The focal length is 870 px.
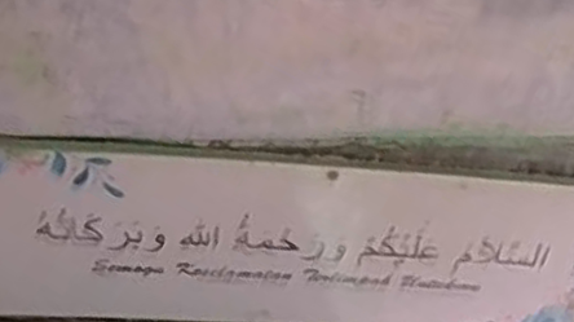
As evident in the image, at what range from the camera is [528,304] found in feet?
1.426

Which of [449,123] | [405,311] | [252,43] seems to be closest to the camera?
[252,43]

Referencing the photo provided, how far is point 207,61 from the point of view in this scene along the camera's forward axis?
339 mm

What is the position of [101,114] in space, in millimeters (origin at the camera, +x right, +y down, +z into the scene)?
(-75, -19, 349)

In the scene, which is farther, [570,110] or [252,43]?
[570,110]

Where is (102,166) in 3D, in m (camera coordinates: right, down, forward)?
(-0.076, 0.002, 0.356)

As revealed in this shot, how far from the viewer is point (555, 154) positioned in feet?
1.275

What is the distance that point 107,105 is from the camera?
1.141 ft

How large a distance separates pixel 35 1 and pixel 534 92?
0.666ft

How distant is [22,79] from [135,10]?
54mm

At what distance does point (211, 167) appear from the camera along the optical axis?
1.197ft

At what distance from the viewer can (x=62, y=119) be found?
347mm

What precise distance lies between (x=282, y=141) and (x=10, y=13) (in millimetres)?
122

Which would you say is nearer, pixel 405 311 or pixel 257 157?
pixel 257 157

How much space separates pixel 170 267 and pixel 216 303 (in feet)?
0.110

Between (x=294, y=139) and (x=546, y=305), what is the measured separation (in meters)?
0.163

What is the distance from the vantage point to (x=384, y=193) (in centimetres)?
38.1

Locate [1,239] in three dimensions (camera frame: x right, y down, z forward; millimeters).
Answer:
(-125, 35, 374)

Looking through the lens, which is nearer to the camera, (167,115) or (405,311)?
(167,115)

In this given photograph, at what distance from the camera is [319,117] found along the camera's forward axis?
1.190 feet

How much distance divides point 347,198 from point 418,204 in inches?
1.28

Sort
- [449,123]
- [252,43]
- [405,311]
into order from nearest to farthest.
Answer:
[252,43] → [449,123] → [405,311]

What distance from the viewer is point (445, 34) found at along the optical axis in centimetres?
34.2
